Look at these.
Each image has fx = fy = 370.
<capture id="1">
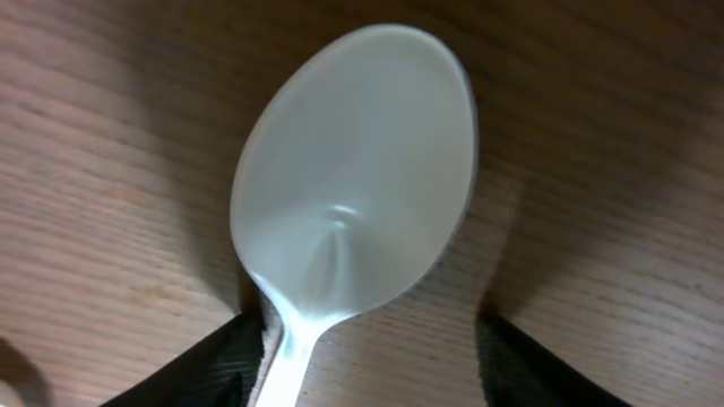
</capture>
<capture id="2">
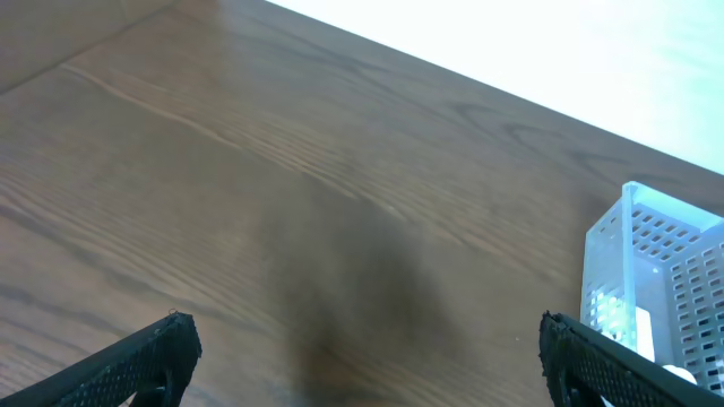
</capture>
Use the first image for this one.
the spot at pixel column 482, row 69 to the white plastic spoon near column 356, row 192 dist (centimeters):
3.0
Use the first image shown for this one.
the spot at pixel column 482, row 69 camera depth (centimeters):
6.0
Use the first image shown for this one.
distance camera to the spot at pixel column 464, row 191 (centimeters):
7.0
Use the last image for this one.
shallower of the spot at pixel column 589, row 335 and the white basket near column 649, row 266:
spot at pixel column 589, row 335
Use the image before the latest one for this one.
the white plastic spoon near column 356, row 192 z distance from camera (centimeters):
6.9
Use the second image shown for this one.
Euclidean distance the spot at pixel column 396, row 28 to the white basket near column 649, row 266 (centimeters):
51.1
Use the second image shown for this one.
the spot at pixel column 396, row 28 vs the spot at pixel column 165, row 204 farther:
spot at pixel column 396, row 28
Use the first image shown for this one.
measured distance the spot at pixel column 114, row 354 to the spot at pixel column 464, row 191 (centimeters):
10.7
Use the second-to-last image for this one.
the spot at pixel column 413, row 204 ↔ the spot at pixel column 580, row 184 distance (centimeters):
3.3
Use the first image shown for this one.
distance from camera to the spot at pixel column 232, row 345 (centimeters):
7.8
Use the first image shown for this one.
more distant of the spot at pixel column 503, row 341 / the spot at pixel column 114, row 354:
spot at pixel column 114, row 354
